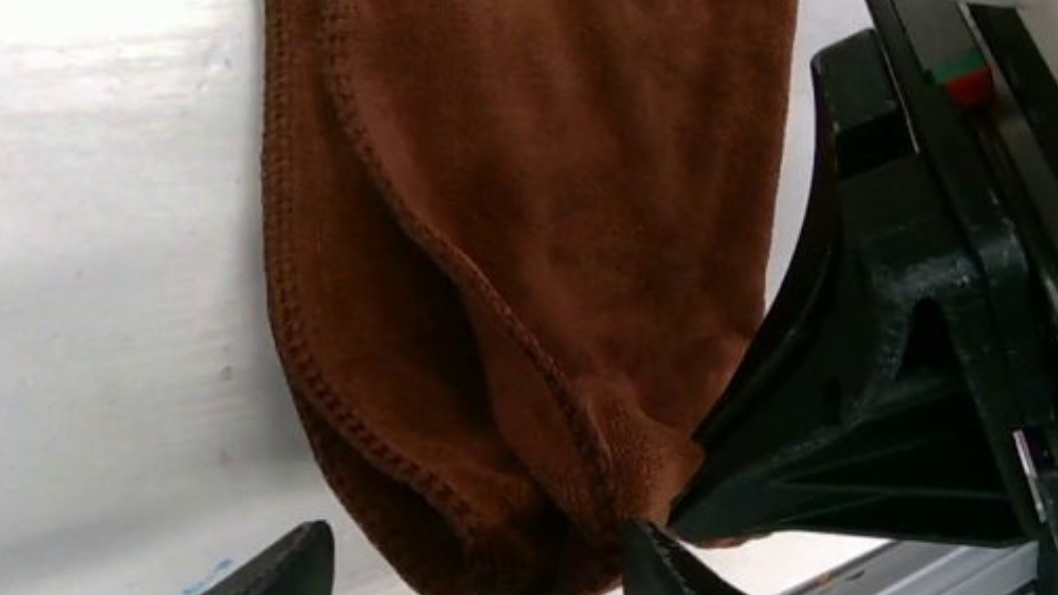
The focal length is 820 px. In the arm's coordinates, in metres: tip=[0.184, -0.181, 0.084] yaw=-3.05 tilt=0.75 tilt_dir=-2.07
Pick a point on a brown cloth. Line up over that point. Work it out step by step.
Brown cloth: pixel (526, 110)
Spot straight below the gripper: (444, 502)
Offset right in the picture ≈ 0.044 m
Offset up in the picture ≈ 0.080 m
Picture right, in the arm's axes = (cos(yaw), sin(yaw)) = (cos(-3.05), sin(-3.05)) = (-0.996, -0.091)
Picture up, in the arm's axes = (-sin(yaw), cos(yaw)) = (0.091, -0.996)
Move = offset right × picture right + offset up × picture up = 0.044 × (-0.996, -0.091) + 0.080 × (0.091, -0.996) = (-0.037, -0.084) m
New position = tip + move = (0.184, -0.181) + (-0.037, -0.084) = (0.147, -0.265) m
Length of the move = √((-0.037)² + (-0.084)²) = 0.092 m
Lined up before the move (within 0.02 m)? 0.092 ≥ 0.02, so no
